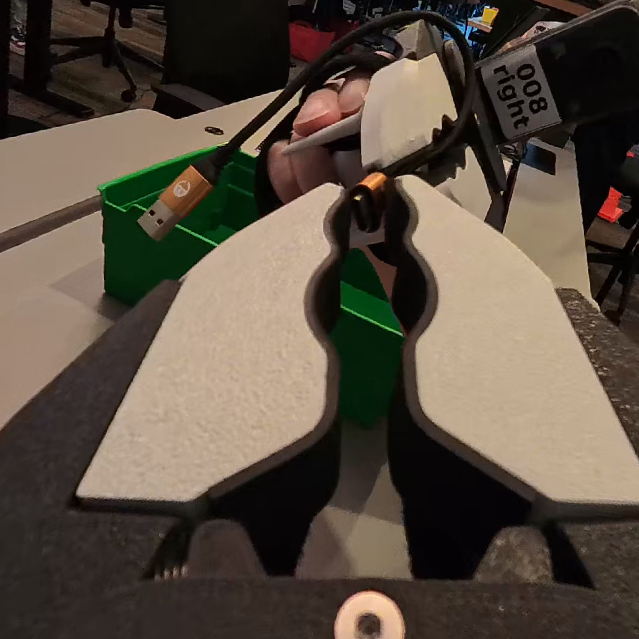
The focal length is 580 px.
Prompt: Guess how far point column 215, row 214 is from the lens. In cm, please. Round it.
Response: Roughly 65 centimeters from the viewpoint.

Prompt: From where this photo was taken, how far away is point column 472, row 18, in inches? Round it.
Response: Approximately 112 inches.

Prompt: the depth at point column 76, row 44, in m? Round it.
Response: About 2.93 meters from the camera.

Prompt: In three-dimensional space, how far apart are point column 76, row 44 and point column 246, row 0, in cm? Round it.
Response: Looks like 186 centimeters.

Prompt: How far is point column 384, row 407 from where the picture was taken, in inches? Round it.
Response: It's roughly 18 inches from the lens.

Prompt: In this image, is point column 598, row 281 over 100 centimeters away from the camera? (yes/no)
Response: Yes.

